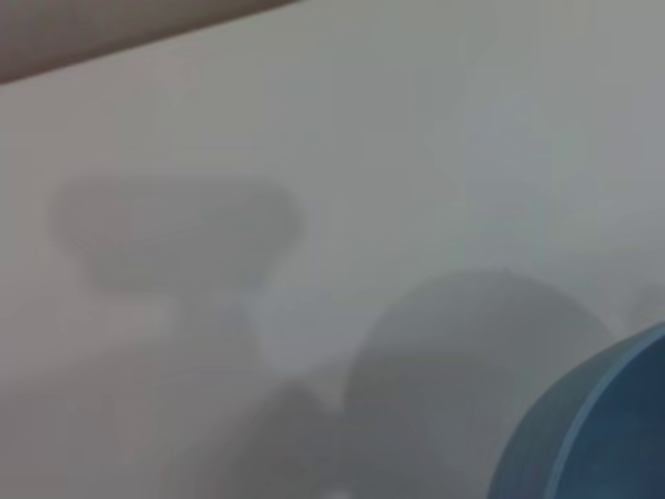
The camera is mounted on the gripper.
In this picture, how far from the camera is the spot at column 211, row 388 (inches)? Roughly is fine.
10 in

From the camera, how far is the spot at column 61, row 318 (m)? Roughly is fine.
0.26 m

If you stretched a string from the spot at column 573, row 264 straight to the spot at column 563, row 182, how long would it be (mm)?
46 mm

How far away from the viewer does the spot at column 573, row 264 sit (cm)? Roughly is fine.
32 cm

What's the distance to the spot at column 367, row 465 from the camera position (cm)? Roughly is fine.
26 cm

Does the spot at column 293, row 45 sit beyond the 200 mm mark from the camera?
yes

